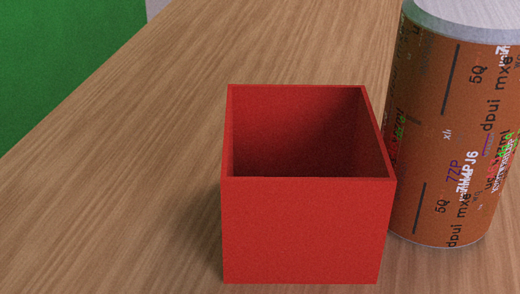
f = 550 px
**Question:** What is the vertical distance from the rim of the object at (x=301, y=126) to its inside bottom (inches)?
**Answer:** 2.4

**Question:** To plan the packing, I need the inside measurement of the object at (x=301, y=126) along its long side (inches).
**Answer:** 3.1

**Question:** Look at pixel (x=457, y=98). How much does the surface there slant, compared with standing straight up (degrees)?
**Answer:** 0

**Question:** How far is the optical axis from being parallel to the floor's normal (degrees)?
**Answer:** 55

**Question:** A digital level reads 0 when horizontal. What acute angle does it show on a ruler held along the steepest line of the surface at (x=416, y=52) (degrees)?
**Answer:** 90

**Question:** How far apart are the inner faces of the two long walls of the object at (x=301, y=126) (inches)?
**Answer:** 2.7

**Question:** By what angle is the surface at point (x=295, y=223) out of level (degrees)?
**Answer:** 90

